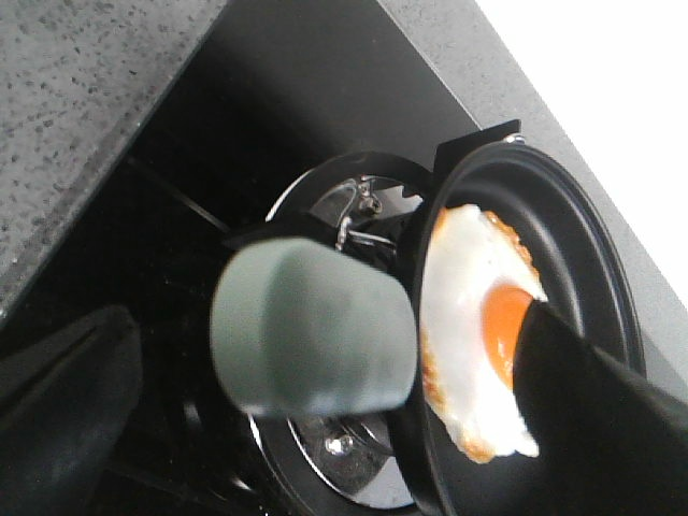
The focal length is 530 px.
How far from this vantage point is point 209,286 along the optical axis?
0.668 ft

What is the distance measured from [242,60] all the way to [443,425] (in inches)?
6.73

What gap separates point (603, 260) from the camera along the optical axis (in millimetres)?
264

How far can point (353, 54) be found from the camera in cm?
28.6

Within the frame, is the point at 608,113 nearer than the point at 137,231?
No

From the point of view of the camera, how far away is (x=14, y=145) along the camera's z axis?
169 mm

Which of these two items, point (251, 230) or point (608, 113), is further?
point (608, 113)

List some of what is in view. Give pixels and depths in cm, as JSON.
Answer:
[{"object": "fried egg", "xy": [472, 323], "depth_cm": 19.8}]

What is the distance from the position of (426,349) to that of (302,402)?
9.9 centimetres

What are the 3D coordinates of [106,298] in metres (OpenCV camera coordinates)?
(-0.080, 0.021, 0.178)

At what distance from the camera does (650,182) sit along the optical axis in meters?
0.492

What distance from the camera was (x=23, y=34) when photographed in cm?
17.6

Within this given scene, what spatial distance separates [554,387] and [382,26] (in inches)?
10.40

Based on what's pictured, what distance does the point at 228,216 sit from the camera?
21.4cm

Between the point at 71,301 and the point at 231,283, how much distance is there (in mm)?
109

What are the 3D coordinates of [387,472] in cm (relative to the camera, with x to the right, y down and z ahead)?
(1.9, 10.7, 23.7)

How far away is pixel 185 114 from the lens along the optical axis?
209mm

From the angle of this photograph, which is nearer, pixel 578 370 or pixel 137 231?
pixel 578 370
